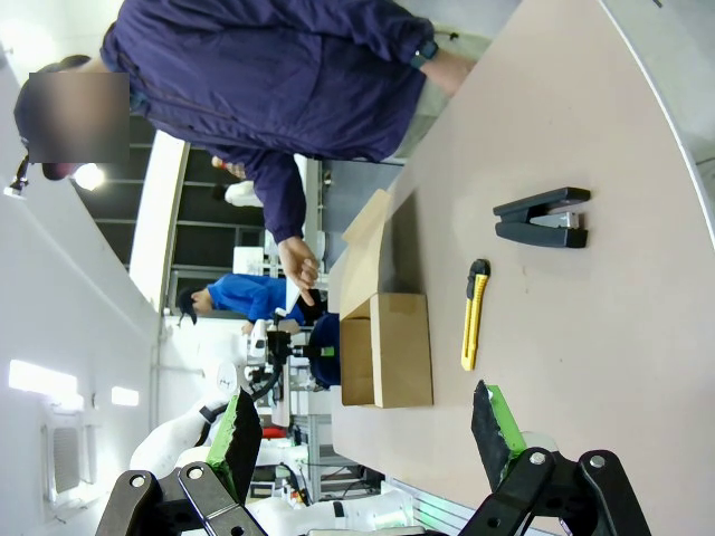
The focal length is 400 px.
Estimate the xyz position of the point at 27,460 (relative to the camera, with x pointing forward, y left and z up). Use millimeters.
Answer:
(1742, 2066, -1137)

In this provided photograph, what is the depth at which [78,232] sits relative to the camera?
2.839 meters

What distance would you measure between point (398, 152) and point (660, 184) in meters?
0.644

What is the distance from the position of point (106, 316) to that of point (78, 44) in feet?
9.416

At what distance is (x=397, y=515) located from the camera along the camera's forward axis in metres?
0.952

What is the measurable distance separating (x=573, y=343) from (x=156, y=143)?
7695mm

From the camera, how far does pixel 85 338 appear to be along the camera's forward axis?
9.821ft

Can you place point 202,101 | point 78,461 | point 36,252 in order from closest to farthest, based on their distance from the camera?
point 202,101
point 36,252
point 78,461

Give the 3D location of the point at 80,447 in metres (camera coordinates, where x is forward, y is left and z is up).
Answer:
(2.577, 2.261, -1.376)

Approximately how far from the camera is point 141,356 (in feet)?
15.670

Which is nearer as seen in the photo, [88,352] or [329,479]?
[329,479]

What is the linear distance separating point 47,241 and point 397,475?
2845 millimetres

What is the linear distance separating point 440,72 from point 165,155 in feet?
23.217

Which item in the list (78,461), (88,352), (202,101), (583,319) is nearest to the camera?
(583,319)

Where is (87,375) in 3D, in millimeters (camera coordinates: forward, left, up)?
(2968, 2381, -855)

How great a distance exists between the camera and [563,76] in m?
0.354

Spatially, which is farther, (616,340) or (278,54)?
(278,54)

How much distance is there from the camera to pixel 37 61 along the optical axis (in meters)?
2.698

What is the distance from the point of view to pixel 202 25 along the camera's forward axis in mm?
568

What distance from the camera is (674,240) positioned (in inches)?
9.65

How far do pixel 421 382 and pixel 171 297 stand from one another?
6303mm

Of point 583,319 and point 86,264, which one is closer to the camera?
point 583,319

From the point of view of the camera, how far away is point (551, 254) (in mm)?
388
